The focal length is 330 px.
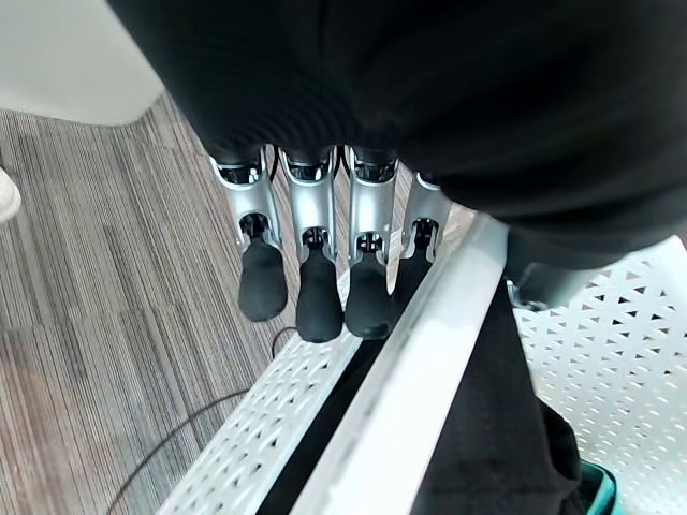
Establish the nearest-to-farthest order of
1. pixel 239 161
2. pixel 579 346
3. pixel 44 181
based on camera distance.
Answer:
pixel 239 161 → pixel 579 346 → pixel 44 181

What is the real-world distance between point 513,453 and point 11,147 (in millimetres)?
968

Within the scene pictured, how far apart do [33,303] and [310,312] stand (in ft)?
2.343

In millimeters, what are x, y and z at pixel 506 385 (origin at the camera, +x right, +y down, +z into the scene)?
(35, 24, 75)

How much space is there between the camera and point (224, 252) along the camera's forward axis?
2.960 ft

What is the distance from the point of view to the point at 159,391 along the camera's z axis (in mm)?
663

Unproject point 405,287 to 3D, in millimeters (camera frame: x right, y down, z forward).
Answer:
(19, 3, 119)

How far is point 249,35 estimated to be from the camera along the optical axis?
5.4cm

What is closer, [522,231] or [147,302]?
[522,231]

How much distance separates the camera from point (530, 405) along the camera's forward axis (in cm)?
7.4

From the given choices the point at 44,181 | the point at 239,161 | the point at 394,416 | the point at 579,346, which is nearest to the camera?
the point at 394,416

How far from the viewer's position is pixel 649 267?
0.601 ft

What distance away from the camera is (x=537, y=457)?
0.068 metres

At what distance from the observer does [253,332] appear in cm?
86.1

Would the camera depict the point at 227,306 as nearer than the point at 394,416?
No

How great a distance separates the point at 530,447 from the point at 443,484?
20 millimetres

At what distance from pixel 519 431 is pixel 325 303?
7.3 cm

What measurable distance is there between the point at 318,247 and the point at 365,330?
0.044 metres

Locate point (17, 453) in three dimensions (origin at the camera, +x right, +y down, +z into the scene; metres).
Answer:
(-0.513, 0.271, 0.506)

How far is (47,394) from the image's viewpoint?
0.558 m

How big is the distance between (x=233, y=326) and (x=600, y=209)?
847 millimetres

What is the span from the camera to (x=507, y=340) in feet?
0.265

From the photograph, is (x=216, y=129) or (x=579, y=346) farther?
(x=579, y=346)
